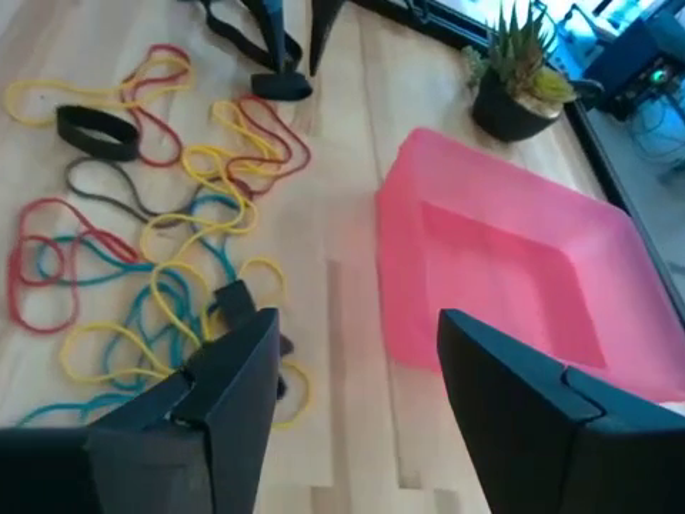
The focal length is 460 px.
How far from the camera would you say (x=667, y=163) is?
317.6 centimetres

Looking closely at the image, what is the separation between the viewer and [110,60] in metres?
0.356

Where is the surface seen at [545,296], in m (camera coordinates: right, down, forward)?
(0.191, 0.037, 0.444)

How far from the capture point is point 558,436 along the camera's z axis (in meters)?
0.066

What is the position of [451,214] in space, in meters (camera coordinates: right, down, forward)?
(0.103, -0.040, 0.445)

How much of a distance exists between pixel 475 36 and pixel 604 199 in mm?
286

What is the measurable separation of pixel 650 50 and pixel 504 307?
11.162ft

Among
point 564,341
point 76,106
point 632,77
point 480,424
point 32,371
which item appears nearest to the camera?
point 480,424

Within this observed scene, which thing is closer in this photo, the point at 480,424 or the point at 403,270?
the point at 480,424

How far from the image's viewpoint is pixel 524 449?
0.074 metres

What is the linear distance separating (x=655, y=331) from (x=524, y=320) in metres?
0.108

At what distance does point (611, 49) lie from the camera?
10.594 feet

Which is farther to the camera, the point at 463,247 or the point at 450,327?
the point at 463,247

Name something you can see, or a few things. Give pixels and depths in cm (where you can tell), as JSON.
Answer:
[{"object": "bands", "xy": [159, 257]}, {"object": "bin", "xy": [528, 271], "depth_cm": 45.2}]

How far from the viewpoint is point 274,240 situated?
33.6 centimetres

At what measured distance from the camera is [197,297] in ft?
0.934

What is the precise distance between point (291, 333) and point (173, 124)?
0.607 ft

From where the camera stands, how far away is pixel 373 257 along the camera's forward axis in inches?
14.62
